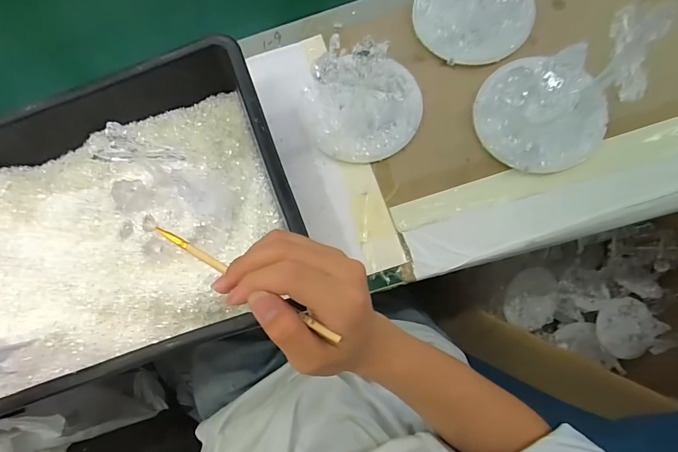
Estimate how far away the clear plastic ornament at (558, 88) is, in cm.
35.2
